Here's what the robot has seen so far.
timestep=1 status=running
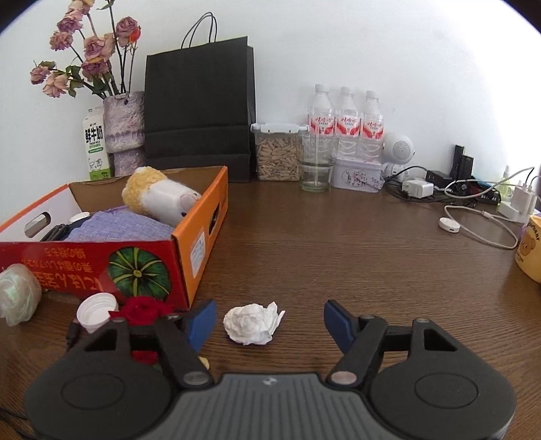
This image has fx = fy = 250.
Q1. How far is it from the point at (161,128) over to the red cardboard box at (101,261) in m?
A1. 0.439 meters or so.

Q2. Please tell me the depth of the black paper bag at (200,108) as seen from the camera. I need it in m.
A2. About 0.470 meters from the camera.

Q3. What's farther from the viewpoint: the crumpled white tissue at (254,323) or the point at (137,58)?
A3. the point at (137,58)

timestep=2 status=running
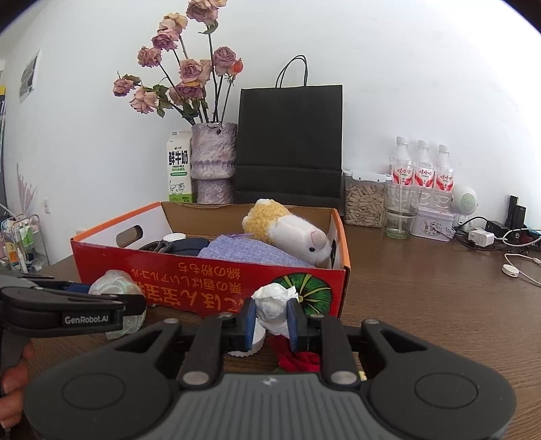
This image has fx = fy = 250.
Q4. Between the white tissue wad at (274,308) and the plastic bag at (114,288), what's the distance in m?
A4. Looks like 0.147 meters.

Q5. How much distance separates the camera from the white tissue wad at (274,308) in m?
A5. 0.133 meters, roughly.

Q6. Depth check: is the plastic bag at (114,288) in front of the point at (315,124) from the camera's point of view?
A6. yes

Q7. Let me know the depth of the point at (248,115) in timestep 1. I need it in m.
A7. It's 0.463 meters away.

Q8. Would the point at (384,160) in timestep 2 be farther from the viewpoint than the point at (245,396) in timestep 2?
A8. yes

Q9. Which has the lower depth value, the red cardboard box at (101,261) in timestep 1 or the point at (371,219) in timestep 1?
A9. The red cardboard box at (101,261) in timestep 1 is in front.

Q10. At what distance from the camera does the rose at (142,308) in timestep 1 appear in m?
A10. 0.156 meters or so.

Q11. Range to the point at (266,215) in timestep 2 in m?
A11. I'd say 0.319 meters.

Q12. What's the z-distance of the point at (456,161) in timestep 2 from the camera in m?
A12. 0.529 meters.

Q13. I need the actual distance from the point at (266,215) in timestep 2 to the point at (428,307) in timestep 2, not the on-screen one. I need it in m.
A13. Close to 0.236 meters.

